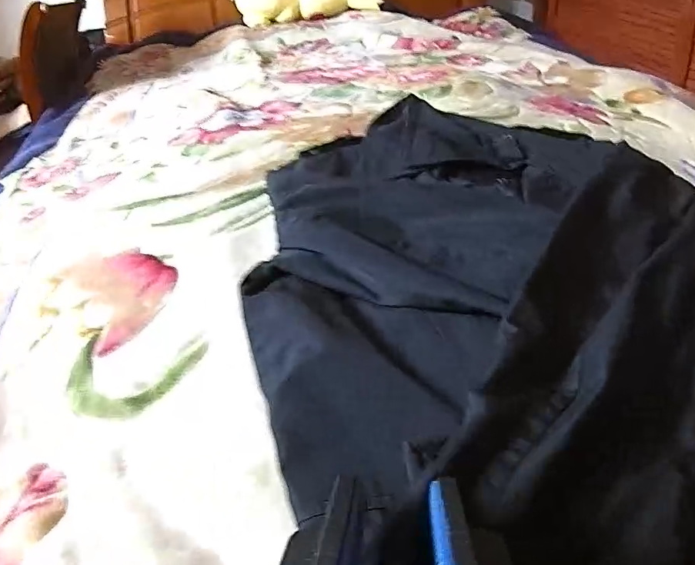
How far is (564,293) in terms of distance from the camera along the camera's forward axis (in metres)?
0.253

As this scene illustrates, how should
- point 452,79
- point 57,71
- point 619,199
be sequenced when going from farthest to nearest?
point 57,71 → point 452,79 → point 619,199

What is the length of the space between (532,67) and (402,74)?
0.279 metres

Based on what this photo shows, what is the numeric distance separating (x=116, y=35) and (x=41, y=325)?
154.2cm

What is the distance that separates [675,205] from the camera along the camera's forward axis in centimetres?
33.6

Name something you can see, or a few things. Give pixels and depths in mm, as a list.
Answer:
- floral blanket (116,352): 276 mm
- dark coat (424,291): 273 mm

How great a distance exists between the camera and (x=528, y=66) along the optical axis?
0.877 metres

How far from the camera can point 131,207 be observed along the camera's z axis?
0.450m

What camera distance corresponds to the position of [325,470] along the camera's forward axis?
0.183m

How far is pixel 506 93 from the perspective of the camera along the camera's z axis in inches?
26.69

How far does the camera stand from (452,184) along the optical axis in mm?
381

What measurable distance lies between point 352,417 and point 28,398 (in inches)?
8.52

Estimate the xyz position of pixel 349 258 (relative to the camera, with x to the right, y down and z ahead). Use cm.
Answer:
(0.1, -1.5, 29.4)

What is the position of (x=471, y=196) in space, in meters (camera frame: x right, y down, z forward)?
(0.096, -0.071, 0.367)

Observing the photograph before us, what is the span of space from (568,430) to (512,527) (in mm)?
45

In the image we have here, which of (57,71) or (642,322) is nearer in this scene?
(642,322)

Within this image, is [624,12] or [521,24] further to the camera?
[521,24]

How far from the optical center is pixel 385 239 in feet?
1.067
